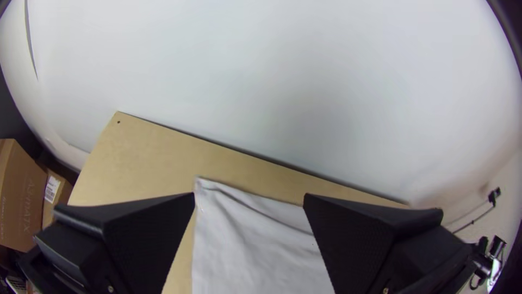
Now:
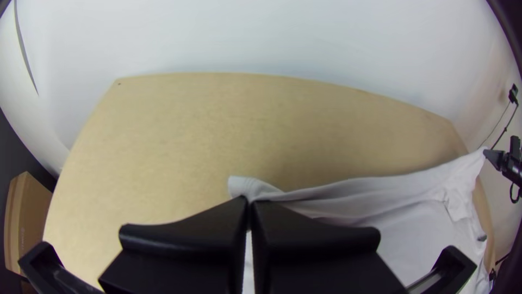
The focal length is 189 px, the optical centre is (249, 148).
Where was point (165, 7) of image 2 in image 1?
[177, 71]
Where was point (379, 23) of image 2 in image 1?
[381, 137]
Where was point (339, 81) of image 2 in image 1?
[319, 170]
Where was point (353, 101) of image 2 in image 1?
hidden
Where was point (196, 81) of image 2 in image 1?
[190, 152]
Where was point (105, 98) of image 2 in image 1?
[104, 138]
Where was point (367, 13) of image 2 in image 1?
[373, 128]
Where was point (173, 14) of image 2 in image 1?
[183, 81]
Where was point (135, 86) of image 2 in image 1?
[134, 135]
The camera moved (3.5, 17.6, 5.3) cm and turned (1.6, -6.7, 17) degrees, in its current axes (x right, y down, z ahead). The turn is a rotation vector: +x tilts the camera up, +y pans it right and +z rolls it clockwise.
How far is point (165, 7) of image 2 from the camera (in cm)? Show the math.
Same point in image 1: (177, 71)
Lens distortion: too large to triangulate
Depth ~ 24.8 cm
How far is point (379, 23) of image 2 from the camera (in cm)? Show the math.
Same point in image 1: (381, 137)
Lens distortion: too large to triangulate
Depth ~ 28.1 cm
